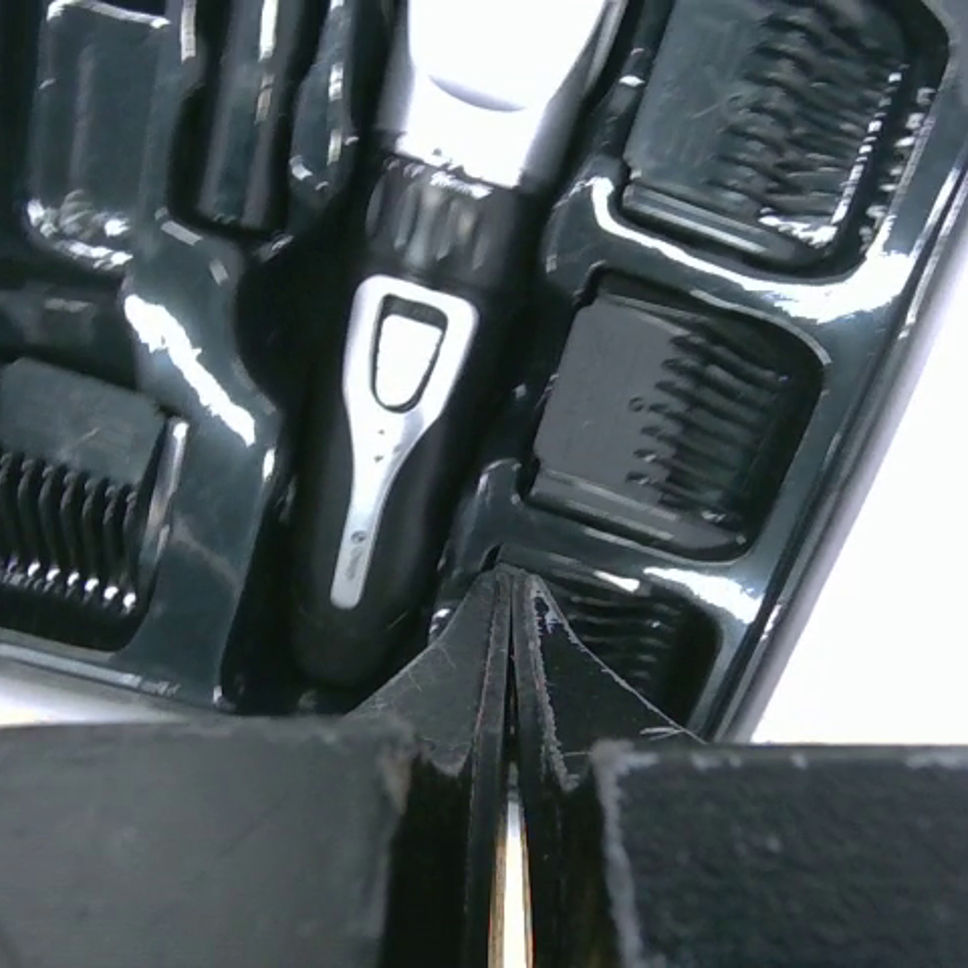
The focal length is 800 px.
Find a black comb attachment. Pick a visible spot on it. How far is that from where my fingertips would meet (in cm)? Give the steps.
Where the fingertips would meet: pixel (512, 592), depth ≈ 14.9 cm
Black comb attachment: pixel (761, 146), depth ≈ 14.8 cm
Ahead = object depth - fingertip depth = 14.8 - 14.9 = -0.1 cm
Right of the fingertips ≈ 4.7 cm
Down from the fingertips ≈ -8.4 cm
Total distance = √(ahead² + right² + down²) = √((-0.1)² + 4.7² + (-8.4)²) = 9.6 cm
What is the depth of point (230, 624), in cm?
17.7
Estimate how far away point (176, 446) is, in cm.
16.5
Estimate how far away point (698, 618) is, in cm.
17.5
